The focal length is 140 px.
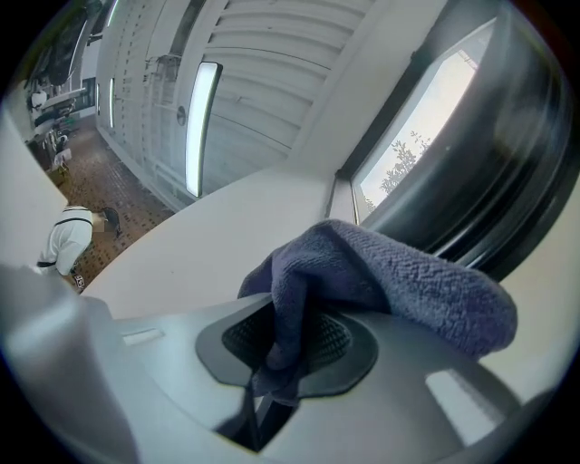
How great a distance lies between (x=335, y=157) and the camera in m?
0.830

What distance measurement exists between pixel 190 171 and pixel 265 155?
0.752 meters

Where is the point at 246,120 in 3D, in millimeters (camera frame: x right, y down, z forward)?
(-407, -1021, 1061)

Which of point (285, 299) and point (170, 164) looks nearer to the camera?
point (285, 299)

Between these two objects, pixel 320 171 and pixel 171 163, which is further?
pixel 171 163

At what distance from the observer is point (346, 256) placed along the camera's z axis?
0.075 metres

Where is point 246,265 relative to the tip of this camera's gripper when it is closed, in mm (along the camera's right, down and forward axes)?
(-68, 6, 116)

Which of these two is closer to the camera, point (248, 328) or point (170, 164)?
point (248, 328)

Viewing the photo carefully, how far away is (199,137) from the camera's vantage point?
86.1 cm

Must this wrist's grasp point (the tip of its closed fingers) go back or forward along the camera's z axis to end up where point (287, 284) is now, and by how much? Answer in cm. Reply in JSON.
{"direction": "back", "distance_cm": 2.8}

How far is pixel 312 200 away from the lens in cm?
47.5

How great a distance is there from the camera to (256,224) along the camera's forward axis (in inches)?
11.58

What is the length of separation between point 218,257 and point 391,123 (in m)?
0.973

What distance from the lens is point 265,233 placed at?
28.9cm

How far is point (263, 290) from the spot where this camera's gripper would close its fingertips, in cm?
1.7

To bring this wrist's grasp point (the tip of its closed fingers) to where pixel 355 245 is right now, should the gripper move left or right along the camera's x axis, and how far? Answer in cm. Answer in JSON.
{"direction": "right", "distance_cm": 4.3}

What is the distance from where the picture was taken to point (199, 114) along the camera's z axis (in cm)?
74.4

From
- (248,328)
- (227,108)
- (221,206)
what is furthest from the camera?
(227,108)

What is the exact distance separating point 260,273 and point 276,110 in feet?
4.383

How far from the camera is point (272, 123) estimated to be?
40.15 inches

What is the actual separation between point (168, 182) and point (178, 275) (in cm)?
238.3

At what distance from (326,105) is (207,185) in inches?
66.63

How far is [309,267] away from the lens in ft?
0.252

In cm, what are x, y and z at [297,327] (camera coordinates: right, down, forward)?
(0.5, 6.7, 8.2)

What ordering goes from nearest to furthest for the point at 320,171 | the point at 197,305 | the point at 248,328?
the point at 248,328 < the point at 197,305 < the point at 320,171

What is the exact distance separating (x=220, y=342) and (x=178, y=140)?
2.135 m

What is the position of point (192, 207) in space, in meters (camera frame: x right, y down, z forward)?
(-0.202, -0.047, 0.248)
